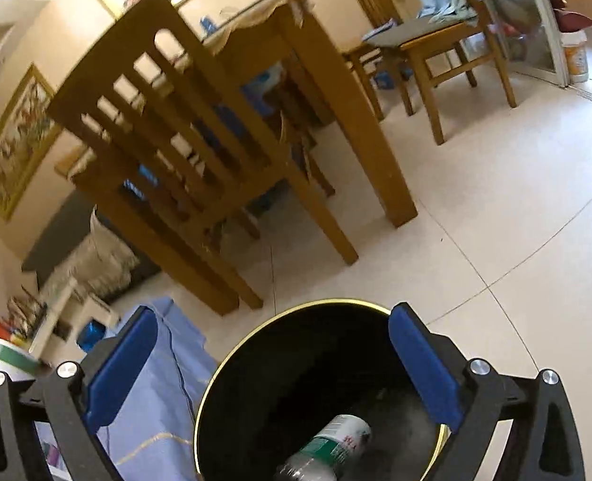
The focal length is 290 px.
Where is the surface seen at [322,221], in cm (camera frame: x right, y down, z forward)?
(7.7, -5.5, 83.5)

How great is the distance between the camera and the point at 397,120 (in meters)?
1.40

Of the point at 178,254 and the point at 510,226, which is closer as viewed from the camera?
the point at 510,226

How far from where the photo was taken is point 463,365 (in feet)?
0.24

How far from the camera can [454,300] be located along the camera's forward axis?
26.00 inches

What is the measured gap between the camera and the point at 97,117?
0.53 metres

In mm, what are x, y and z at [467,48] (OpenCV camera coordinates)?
(920, -968, 1069)

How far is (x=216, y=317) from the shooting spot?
3.617 ft

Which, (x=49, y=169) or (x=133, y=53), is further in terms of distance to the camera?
(x=49, y=169)

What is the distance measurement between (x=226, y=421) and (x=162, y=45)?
2.21m

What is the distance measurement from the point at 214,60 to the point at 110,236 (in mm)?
1379

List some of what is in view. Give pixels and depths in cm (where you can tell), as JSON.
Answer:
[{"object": "bin", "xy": [222, 393], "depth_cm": 29.3}, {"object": "plastic bottle", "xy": [326, 450]}]

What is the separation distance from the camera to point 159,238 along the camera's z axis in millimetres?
841

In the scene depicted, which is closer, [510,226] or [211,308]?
[510,226]

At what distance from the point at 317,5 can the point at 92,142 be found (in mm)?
1913

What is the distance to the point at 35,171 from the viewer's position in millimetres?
1944

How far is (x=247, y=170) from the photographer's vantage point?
2.327 ft

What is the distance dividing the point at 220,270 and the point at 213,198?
0.27m
